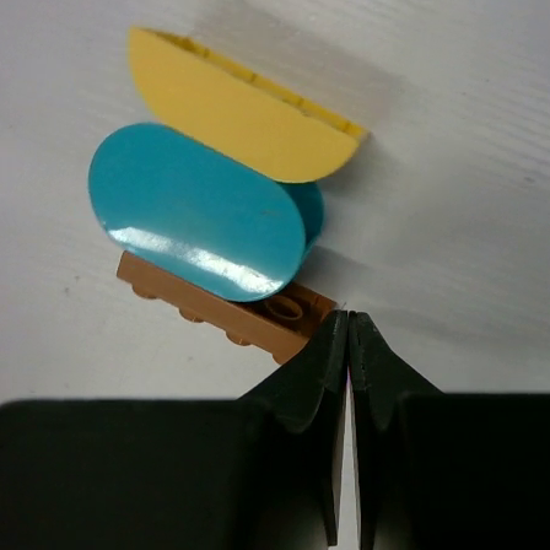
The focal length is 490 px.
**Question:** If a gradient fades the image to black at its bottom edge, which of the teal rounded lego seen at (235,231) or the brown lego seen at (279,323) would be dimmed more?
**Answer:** the brown lego

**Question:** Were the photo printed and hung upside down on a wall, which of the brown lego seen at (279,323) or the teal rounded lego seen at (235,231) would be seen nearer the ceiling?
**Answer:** the brown lego

